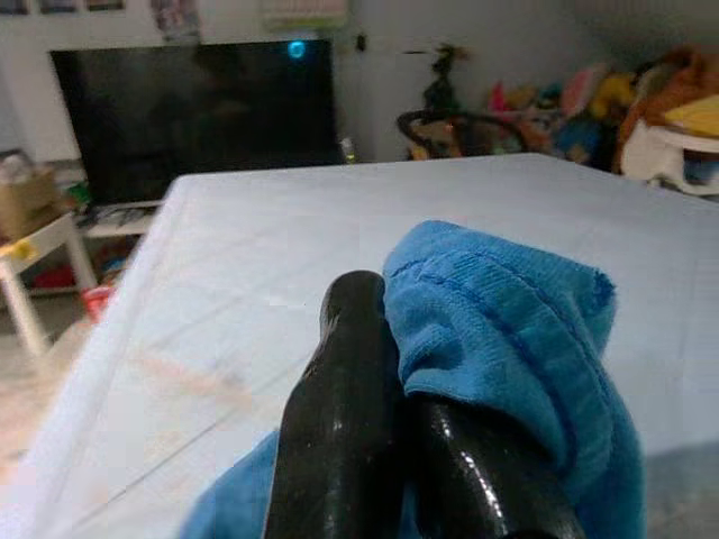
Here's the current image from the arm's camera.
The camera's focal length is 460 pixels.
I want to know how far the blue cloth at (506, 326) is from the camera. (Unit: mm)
61 millimeters.
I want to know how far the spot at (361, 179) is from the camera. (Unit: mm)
884 millimeters.
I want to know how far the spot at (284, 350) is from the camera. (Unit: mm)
339 millimeters.
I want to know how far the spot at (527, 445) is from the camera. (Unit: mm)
58 millimeters.
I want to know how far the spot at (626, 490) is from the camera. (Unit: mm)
68 millimeters.
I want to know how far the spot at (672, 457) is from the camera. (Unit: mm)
246 millimeters.
